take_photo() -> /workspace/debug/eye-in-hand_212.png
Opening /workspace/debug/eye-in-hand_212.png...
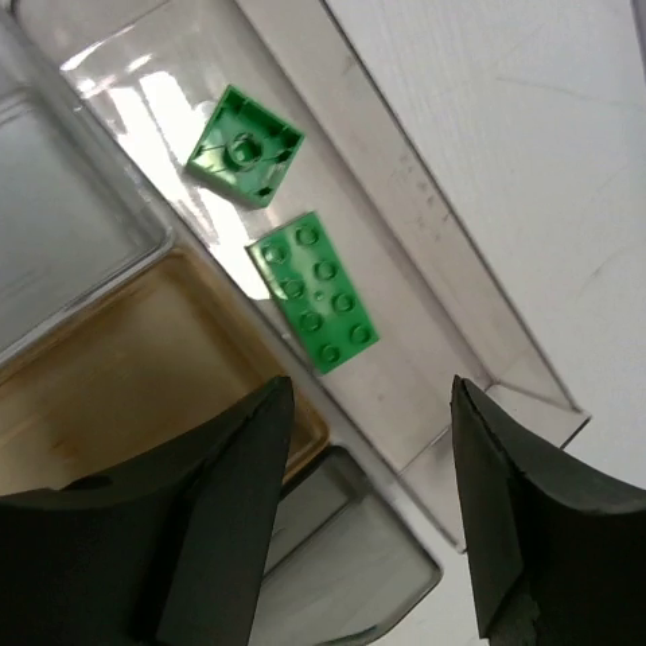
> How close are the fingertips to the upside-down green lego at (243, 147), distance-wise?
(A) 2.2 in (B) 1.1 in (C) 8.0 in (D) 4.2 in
D
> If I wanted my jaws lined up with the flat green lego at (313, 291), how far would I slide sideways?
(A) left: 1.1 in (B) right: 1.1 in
A
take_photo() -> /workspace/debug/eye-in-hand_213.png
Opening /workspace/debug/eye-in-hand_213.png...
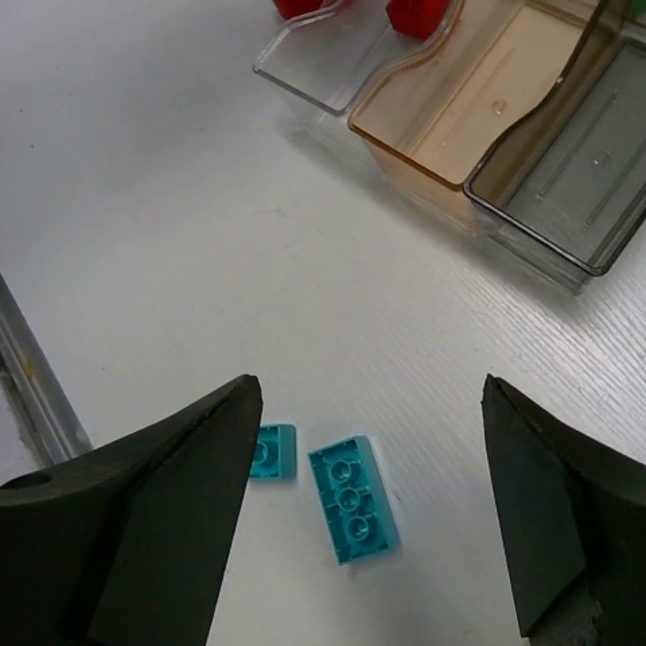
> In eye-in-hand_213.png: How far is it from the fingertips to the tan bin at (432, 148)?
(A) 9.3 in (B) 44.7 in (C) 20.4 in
A
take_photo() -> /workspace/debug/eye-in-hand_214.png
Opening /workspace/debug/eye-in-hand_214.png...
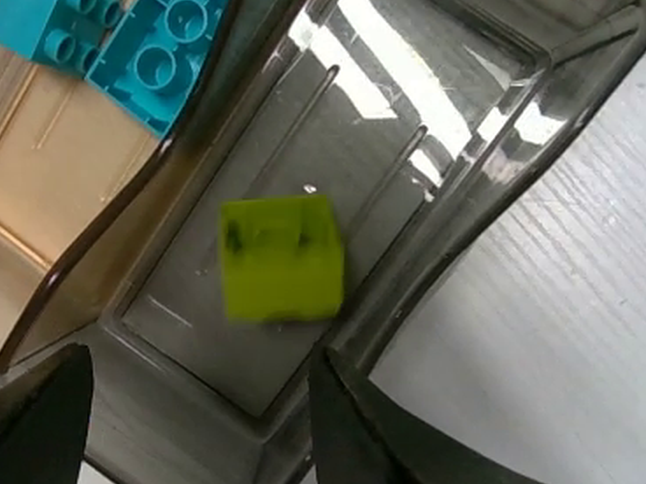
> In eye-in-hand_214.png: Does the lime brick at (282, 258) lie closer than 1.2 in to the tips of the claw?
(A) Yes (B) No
B
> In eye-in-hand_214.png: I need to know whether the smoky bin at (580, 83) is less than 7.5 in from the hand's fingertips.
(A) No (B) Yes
B
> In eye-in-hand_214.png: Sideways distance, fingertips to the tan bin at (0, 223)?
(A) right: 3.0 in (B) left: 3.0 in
B
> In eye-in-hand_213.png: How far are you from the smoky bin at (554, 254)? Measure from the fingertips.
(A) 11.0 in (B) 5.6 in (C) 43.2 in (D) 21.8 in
B
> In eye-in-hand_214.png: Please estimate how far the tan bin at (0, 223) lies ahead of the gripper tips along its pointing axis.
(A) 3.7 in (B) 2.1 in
A
